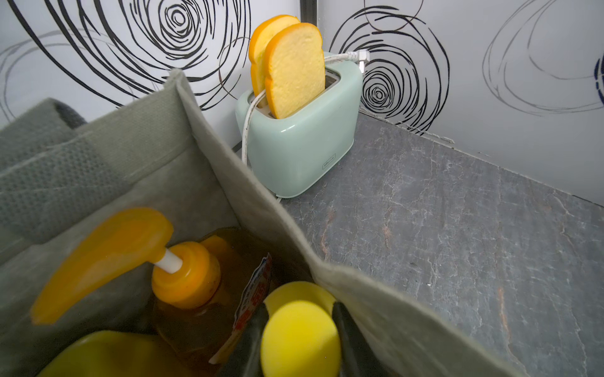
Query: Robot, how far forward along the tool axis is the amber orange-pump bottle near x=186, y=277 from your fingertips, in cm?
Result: 2.5 cm
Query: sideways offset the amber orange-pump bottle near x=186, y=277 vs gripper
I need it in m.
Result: left 0.065 m
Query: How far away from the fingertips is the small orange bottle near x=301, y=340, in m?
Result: 0.025 m
